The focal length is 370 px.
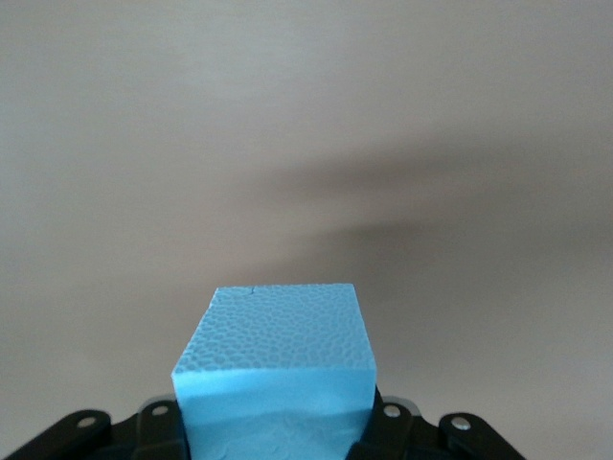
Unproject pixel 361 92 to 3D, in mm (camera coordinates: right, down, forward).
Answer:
(42, -113, 295)

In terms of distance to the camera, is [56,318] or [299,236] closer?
[299,236]

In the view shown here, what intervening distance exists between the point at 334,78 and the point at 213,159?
0.12 meters

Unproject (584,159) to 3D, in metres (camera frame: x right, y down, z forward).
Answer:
(0.231, -0.062, 0.308)

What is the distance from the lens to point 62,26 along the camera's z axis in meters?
0.28

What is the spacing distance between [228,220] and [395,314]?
0.19 meters

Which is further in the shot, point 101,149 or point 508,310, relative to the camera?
point 508,310

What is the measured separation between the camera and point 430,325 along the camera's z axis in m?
0.37

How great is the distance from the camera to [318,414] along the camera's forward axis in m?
0.11

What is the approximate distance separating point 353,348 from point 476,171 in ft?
0.83

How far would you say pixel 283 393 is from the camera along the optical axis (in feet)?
0.34

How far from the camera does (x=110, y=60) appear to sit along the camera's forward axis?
291 mm

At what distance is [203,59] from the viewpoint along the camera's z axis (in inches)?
11.39

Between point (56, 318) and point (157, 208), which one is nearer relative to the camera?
point (157, 208)

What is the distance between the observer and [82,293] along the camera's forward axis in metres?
0.37

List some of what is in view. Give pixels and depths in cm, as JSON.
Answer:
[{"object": "sky-blue block", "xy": [278, 335], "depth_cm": 12.2}]

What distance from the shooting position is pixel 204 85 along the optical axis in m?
0.30

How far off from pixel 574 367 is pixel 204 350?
0.42m
